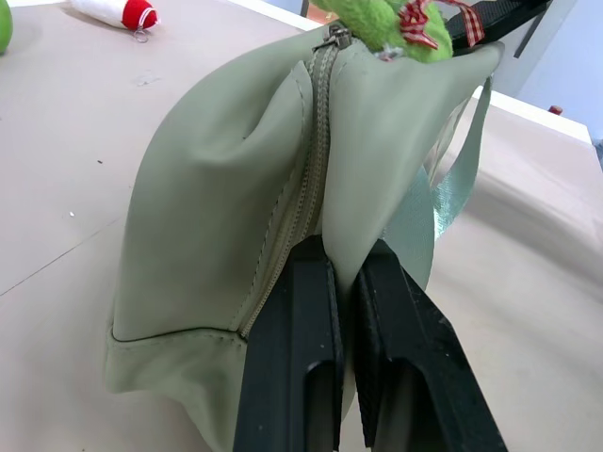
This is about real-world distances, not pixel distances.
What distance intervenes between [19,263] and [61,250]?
0.021 metres

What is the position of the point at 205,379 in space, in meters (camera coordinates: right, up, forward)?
(-0.031, -0.049, 0.118)

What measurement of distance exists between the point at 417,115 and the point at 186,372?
102mm

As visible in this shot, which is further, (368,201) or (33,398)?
(33,398)

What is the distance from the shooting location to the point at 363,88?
0.272 feet

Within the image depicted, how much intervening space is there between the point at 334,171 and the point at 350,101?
0.054ft

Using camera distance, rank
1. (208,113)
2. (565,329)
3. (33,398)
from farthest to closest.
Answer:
(565,329)
(33,398)
(208,113)

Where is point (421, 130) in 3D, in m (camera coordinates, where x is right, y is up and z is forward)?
(0.026, 0.021, 0.081)

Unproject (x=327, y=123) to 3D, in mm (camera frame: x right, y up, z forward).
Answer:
(6, 24, 89)

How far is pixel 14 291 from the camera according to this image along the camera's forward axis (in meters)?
0.191

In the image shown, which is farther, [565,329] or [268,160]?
[565,329]

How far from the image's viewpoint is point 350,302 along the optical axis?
0.074 metres

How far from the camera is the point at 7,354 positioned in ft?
0.551

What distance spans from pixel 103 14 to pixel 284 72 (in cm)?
49.8

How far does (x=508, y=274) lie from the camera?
29.6 centimetres

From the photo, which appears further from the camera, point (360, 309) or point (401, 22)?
point (401, 22)

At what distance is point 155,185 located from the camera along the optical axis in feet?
0.299

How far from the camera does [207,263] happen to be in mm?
100

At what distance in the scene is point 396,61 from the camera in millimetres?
92

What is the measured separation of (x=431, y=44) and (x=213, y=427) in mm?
137

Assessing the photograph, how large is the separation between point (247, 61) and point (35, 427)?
6.57 inches

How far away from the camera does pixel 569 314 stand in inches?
10.90

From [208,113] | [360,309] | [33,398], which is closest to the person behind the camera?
[360,309]
